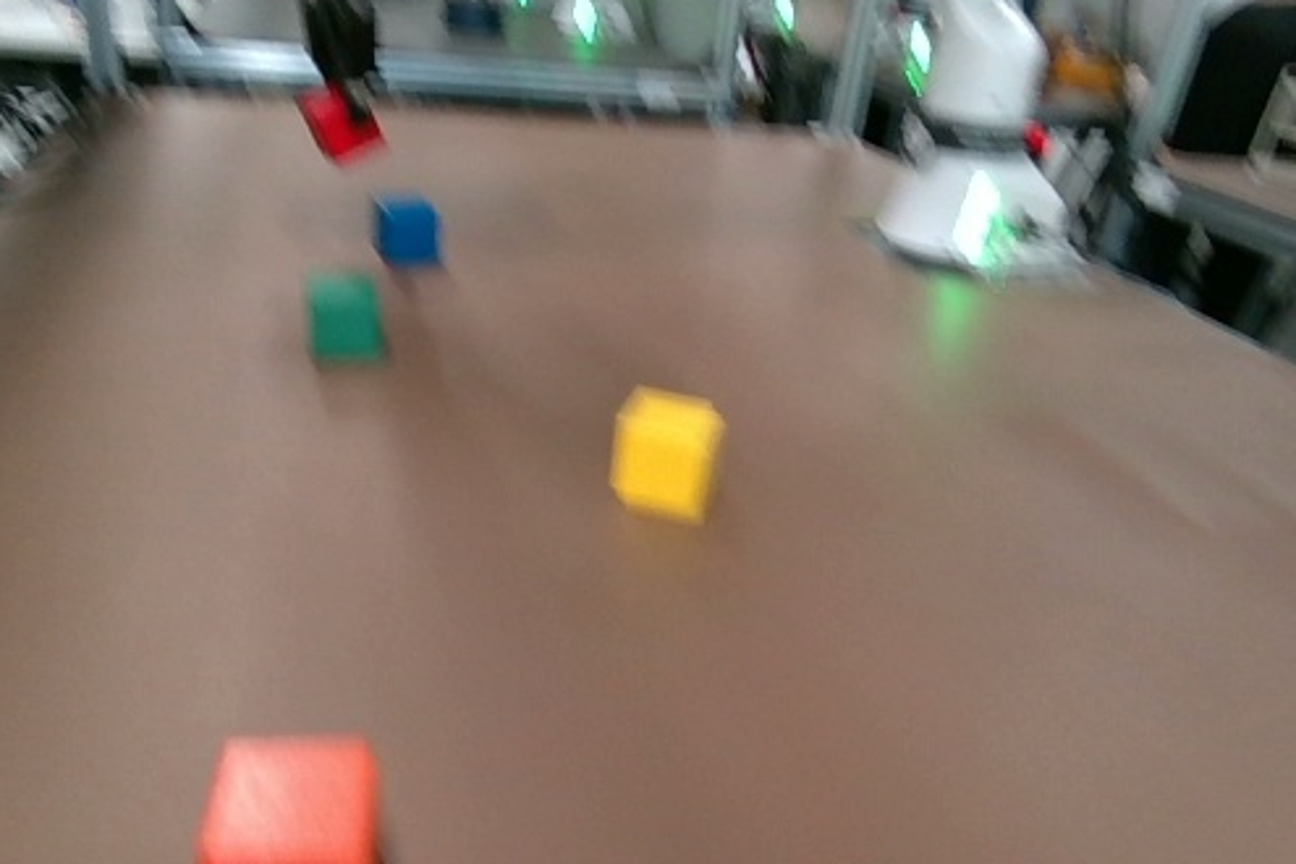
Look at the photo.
In the camera view, does sliding the blue block at <404, 218> away from the yellow cube at <671, 433> mean moving it right or left?
Left.
Which side of the yellow cube at <671, 433>, left or right as the camera sees it, would you poke so that it slides closer to the blue block at <404, 218>?
Right.
